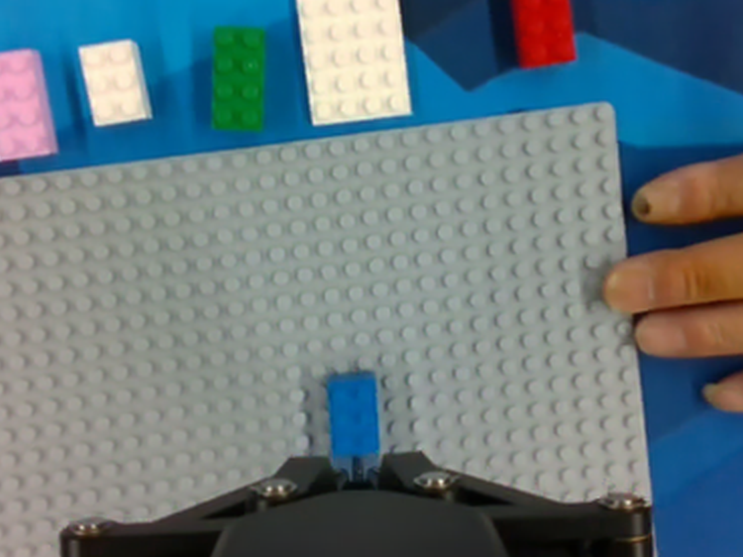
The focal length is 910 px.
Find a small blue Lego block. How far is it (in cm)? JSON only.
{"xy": [350, 388], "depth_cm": 29.3}
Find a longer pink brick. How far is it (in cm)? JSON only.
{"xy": [15, 83], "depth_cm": 28.3}
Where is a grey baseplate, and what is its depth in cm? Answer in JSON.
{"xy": [23, 354], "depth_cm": 30.0}
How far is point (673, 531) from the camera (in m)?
0.317
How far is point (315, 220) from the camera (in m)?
0.298
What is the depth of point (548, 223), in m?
0.302
